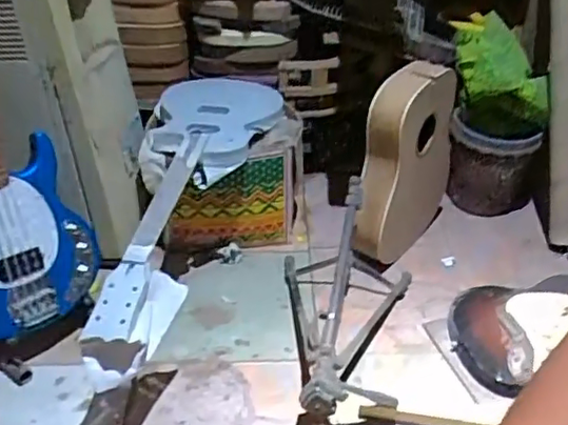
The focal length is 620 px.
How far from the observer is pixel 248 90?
5.612 ft

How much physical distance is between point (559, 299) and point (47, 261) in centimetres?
115.4

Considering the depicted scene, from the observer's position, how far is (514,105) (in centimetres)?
163.4

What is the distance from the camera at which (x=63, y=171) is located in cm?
140.0

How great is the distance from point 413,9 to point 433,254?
0.73 metres

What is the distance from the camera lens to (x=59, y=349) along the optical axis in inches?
54.15

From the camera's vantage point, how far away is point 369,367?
134.6cm

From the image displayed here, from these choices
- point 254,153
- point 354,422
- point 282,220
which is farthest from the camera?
point 282,220

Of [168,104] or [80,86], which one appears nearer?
[80,86]

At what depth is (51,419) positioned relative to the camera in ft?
4.12

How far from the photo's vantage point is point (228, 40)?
176.9 cm

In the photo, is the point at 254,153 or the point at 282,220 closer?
the point at 254,153

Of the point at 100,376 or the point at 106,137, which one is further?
the point at 106,137

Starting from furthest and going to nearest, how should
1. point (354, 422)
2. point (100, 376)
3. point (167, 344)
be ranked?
point (167, 344), point (354, 422), point (100, 376)

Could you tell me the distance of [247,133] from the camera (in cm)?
153.5

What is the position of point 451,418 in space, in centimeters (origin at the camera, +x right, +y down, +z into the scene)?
(33.1, 40.7, 120.6)

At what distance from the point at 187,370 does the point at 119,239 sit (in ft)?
1.41

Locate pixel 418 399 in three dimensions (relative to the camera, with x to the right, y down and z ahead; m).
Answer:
(0.271, 0.376, 1.230)

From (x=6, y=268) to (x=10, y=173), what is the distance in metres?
0.19

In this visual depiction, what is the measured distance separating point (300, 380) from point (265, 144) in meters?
0.59

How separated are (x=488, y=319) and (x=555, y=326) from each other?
0.15 meters

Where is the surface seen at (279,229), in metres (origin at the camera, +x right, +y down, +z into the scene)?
(-0.011, 0.047, 1.675)

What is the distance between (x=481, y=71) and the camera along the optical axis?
5.463 feet
